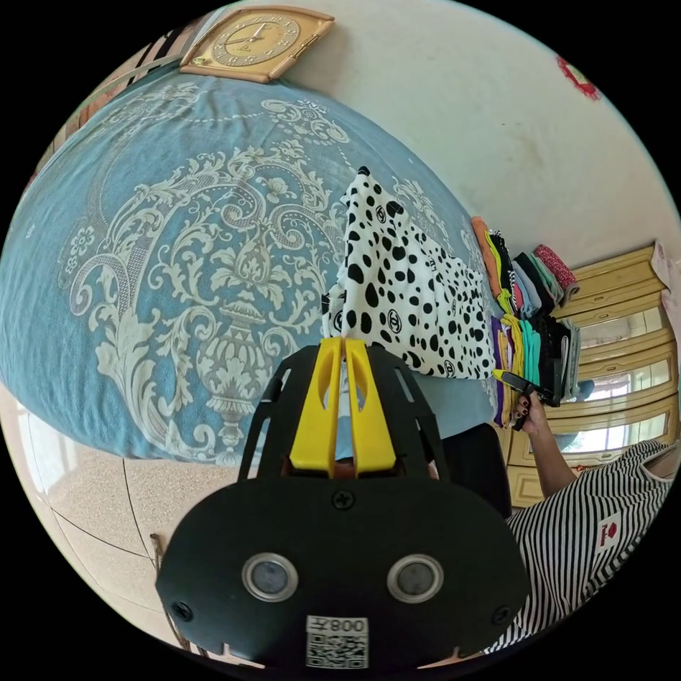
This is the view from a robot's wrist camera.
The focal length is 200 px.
Question: How far off is the surface at x=478, y=245 from whoever took this picture?
Answer: 1008 mm

Question: Which one is closer up, the surface at x=321, y=199 or the surface at x=460, y=262?
Answer: the surface at x=321, y=199

Question: the camera and the surface at x=184, y=402 less than 400 mm apart?
Answer: yes

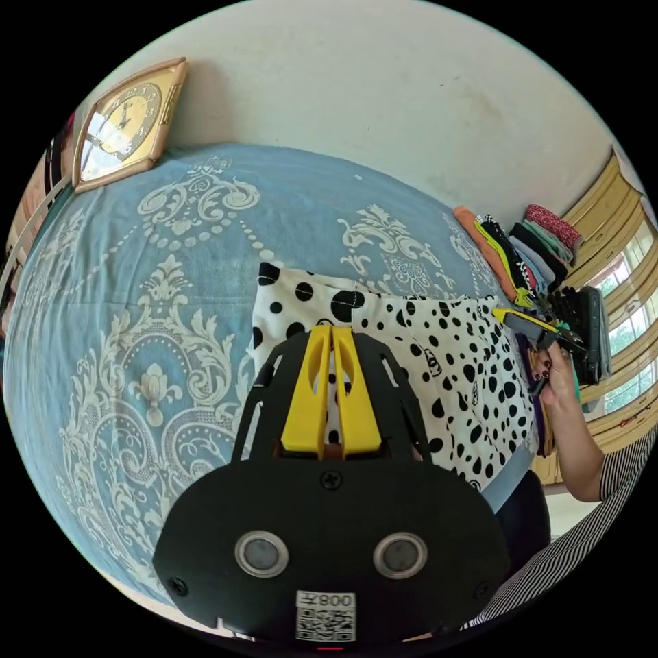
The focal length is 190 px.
Question: How far off is the surface at x=281, y=294 from whoever took this picture?
Answer: 237 mm

Question: Which one is closer up, the surface at x=178, y=345 or the surface at x=175, y=238?
Answer: the surface at x=178, y=345

Question: the camera and the surface at x=236, y=291 less than 600 mm apart?
Answer: yes

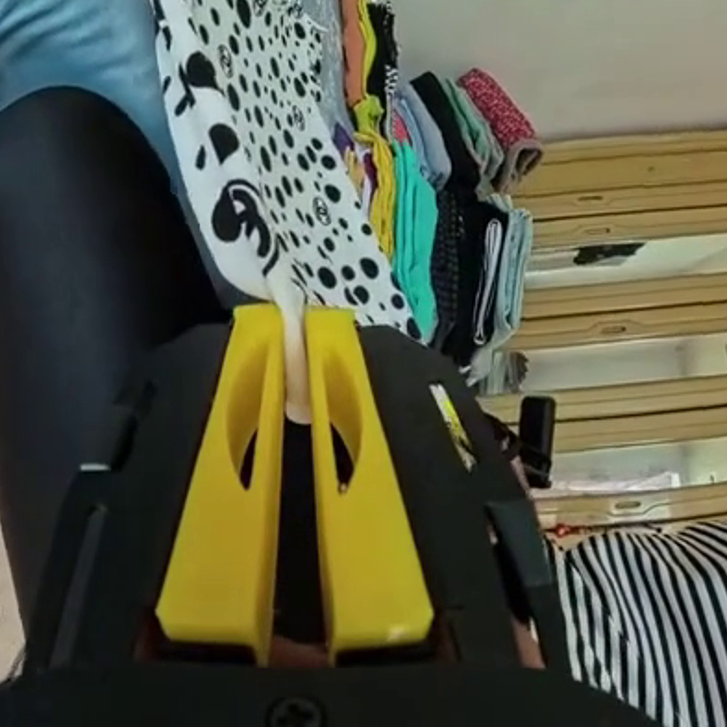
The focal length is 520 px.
Question: How far off is the surface at x=380, y=19 from whoever took this picture?
Answer: 1423 mm

Question: Which one is closer up, the surface at x=624, y=504 or the surface at x=370, y=156?
Answer: the surface at x=370, y=156

Question: the camera and the surface at x=661, y=0 less than 900 mm apart?
Answer: no

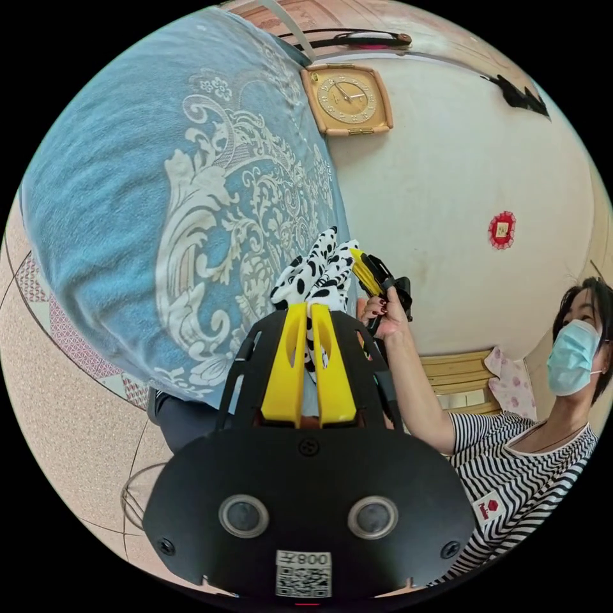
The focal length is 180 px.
Question: How far off is the surface at x=393, y=260 from whoever took this picture?
Answer: 1431 mm

Question: Which one is closer up, the surface at x=255, y=317 or the surface at x=414, y=251?
Answer: the surface at x=255, y=317

Question: the camera and the surface at x=456, y=267 less than 2000 mm apart?
Answer: yes

